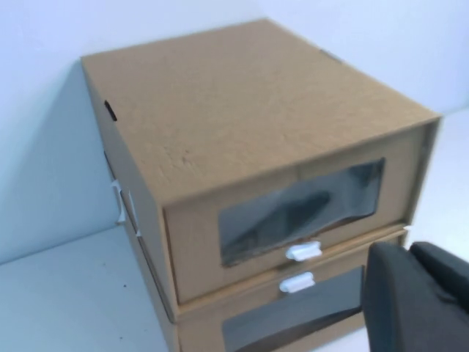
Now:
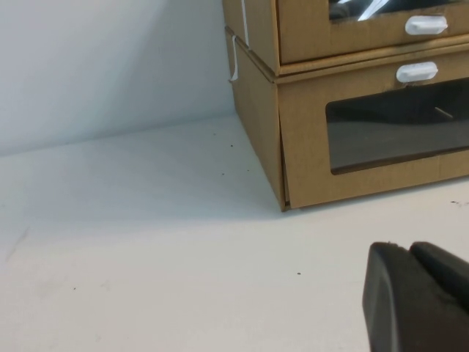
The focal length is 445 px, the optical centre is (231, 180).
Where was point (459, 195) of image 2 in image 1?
out of view
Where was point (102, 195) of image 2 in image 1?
out of view
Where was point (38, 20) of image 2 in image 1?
out of view
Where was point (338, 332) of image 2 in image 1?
out of view
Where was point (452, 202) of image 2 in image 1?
out of view
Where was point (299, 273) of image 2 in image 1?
out of view
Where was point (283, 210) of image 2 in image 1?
out of view
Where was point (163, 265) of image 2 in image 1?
out of view
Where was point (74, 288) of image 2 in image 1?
out of view
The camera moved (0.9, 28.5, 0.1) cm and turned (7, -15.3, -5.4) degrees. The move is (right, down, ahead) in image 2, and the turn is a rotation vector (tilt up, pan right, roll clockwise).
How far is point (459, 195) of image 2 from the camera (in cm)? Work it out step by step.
Same point in image 1: out of view, so can't triangulate
Estimated depth ~ 43.9 cm
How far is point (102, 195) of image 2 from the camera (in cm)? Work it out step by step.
Same point in image 1: out of view, so can't triangulate
Estimated depth ~ 53.9 cm
